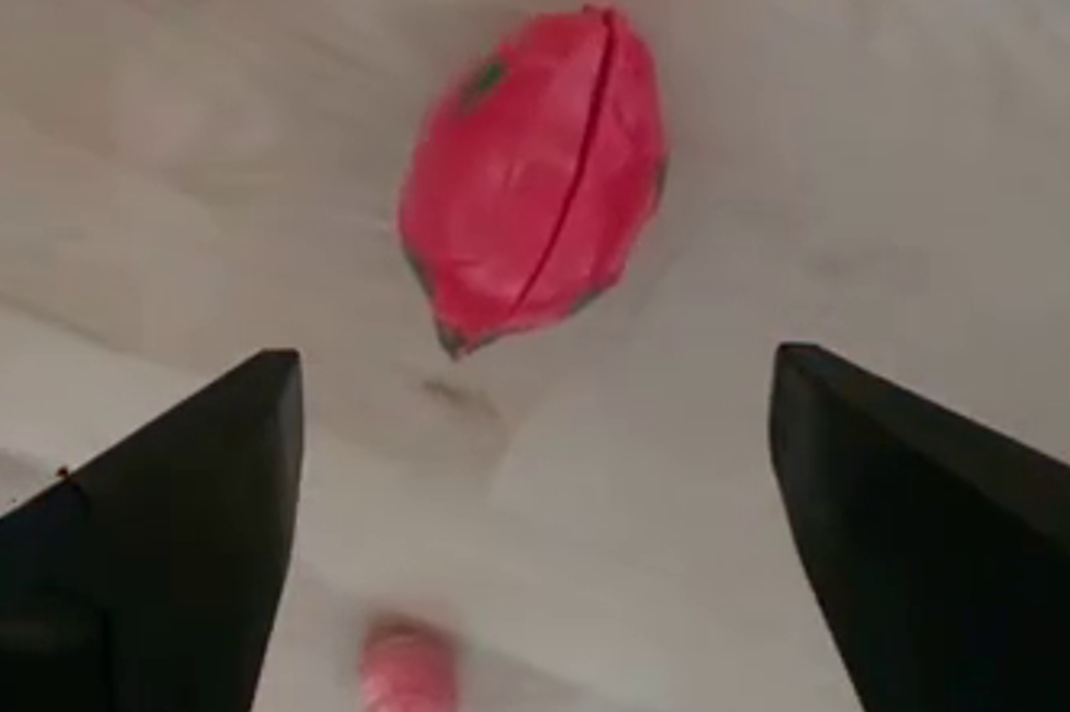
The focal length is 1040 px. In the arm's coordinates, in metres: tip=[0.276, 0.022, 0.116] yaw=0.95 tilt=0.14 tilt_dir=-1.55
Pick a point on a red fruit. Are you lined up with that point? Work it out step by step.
Red fruit: at (539, 153)
Spot straight below the gripper: (550, 109)
Offset right in the image ≈ -0.002 m
Offset up in the image ≈ -0.008 m
Image right, in the arm's axes = (cos(yaw), sin(yaw)) = (cos(0.95), sin(0.95)) = (0.582, 0.813)
Image up, in the arm's axes = (-sin(yaw), cos(yaw)) = (-0.813, 0.582)
Move = offset right × image right + offset up × image up = -0.002 × (0.582, 0.813) + (-0.008) × (-0.813, 0.582) = (0.005, -0.006) m
New position = tip + move = (0.276, 0.022) + (0.005, -0.006) = (0.281, 0.016) m
Distance to move = √(0.005² + (-0.006)²) = 0.008 m
Lined up (within 0.02 m)? 0.008 < 0.02, so yes
